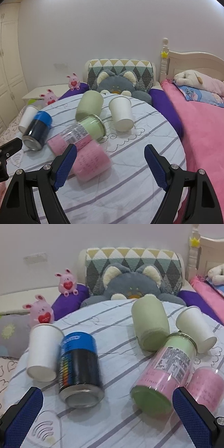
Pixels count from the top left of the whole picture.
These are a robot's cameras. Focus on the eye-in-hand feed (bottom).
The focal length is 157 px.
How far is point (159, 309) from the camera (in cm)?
30.7
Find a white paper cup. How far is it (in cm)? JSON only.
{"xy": [42, 351], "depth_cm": 24.2}
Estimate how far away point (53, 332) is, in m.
0.272
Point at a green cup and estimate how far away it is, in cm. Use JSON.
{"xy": [149, 325], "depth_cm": 28.1}
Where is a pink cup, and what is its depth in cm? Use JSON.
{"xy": [207, 388], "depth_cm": 17.2}
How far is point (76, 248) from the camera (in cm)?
105.1
